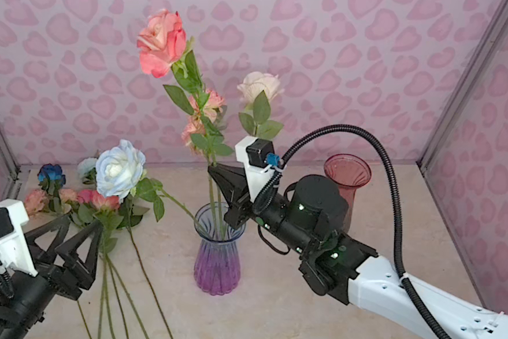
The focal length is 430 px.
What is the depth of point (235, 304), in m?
0.96
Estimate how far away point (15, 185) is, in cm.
122.8
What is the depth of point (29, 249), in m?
0.51
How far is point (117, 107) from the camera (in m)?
1.12
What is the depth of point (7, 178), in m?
1.26
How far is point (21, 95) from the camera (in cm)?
109.1
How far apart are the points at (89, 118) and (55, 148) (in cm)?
15.5
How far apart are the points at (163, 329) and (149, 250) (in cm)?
20.9
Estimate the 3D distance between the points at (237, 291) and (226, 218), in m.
0.35
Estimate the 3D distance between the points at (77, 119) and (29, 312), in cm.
73.4
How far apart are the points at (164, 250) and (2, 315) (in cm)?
63.5
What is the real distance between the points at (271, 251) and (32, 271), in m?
0.37
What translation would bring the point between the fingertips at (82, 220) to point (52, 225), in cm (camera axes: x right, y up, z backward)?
-4.2, -0.7, 0.0
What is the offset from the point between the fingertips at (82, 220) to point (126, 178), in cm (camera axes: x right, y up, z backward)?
5.8, 5.9, -1.5
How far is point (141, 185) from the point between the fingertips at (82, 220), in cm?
10.1
